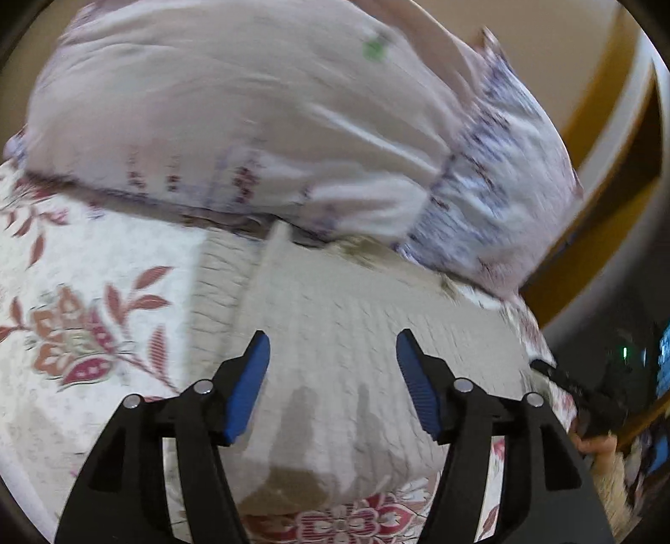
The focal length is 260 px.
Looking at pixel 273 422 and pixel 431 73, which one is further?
pixel 431 73

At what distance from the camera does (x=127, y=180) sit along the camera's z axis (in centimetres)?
16.4

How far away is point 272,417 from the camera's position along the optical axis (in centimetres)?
13.4

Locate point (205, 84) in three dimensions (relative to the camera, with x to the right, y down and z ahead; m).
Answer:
(-0.093, -0.135, 0.135)

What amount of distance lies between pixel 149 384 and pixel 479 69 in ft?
1.542

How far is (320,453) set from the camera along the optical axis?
131 mm

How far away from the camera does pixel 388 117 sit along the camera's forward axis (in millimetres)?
211

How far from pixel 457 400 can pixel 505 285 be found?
0.527 meters

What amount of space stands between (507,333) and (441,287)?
0.166 meters

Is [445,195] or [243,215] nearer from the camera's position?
[243,215]

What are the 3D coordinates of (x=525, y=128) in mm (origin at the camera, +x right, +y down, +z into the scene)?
(316, -238, 299)

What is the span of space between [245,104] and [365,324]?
212 millimetres

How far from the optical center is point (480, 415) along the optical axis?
0.198 feet

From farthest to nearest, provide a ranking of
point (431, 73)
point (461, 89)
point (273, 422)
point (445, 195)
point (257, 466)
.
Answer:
1. point (445, 195)
2. point (461, 89)
3. point (431, 73)
4. point (273, 422)
5. point (257, 466)

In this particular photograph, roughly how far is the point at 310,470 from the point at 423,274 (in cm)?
29.8

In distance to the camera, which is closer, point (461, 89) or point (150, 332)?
point (150, 332)

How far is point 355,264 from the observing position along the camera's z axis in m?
0.287

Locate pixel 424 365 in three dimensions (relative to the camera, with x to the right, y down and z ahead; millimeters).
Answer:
(34, 35, 90)

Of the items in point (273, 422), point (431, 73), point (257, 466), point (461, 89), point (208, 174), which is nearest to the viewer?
point (257, 466)

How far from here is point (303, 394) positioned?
0.157 meters

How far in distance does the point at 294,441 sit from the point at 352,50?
0.281 metres

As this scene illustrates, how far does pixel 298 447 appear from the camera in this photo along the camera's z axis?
127 mm

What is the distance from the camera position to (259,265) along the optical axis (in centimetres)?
21.4
